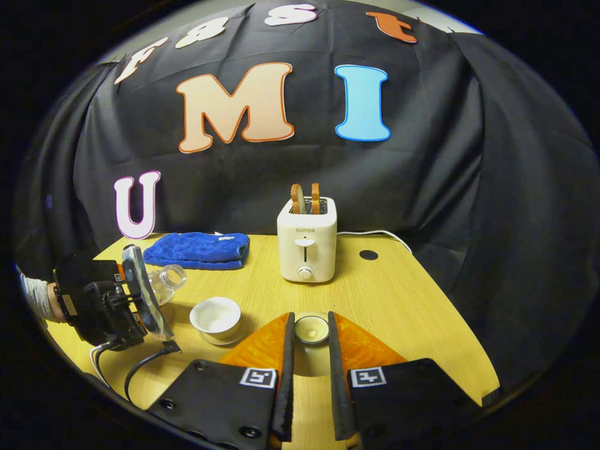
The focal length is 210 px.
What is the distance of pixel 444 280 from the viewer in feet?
1.966

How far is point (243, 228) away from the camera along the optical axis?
2.348 ft

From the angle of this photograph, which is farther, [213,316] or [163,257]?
[163,257]

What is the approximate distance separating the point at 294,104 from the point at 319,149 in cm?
18.1

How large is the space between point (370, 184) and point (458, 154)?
0.327 meters

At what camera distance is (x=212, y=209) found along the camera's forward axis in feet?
2.263

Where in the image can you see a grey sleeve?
(37, 297)

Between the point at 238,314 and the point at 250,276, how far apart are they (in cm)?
19.7

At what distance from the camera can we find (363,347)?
0.088m

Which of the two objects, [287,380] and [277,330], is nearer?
[287,380]

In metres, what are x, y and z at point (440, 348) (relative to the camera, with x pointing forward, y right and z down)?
(0.210, 0.228, 0.231)

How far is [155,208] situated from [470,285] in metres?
1.259

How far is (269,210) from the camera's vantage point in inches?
26.66

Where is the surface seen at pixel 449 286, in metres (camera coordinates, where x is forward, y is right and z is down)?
(0.586, 0.573, 0.267)

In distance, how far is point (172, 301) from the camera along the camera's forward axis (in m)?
0.364

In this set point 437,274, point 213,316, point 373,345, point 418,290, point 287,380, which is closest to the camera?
point 287,380

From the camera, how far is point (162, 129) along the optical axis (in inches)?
20.46

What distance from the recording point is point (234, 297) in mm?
399
